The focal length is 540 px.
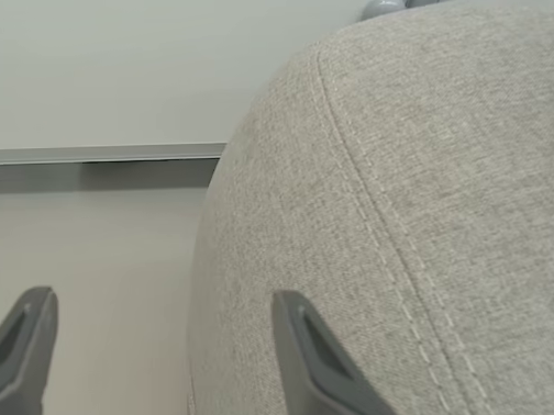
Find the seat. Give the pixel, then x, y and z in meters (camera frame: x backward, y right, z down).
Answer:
(484, 228), at (-0.164, 0.055, 0.007)

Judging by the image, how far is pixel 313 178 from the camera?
0.680 ft

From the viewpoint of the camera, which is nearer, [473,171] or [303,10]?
[473,171]

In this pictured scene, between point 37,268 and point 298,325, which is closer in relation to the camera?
point 298,325

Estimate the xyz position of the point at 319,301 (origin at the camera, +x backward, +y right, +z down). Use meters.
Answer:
(-0.176, 0.013, 0.030)

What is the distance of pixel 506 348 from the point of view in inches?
5.52

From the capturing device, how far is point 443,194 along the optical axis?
17.6 cm

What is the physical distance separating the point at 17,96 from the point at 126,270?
0.693 ft

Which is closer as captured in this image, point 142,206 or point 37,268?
point 37,268

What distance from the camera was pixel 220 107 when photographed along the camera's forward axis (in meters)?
0.579

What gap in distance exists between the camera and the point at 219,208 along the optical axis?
268 millimetres

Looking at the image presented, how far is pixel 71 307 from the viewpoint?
0.503 m

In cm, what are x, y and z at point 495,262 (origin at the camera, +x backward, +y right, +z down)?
(-15.6, 5.5, 1.5)

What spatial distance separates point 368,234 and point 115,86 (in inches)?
16.58

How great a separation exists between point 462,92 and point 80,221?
0.479m

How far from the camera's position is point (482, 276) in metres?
0.155

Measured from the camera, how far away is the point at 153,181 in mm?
657

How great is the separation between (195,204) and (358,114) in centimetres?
44.3
